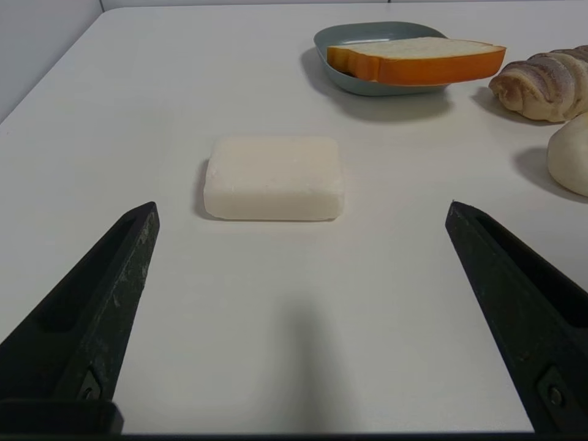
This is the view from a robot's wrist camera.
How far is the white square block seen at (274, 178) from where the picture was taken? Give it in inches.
9.4
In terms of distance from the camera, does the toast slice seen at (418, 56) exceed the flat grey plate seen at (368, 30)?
no
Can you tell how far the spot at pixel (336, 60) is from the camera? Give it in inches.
14.4
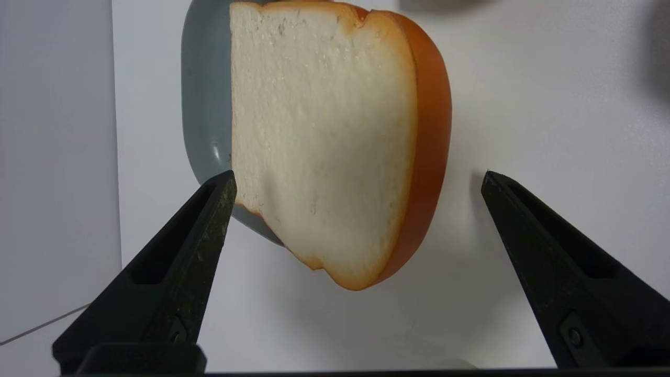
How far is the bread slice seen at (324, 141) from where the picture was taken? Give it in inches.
5.0
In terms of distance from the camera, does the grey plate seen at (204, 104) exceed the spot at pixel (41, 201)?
no
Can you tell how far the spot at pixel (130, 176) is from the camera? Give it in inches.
14.4
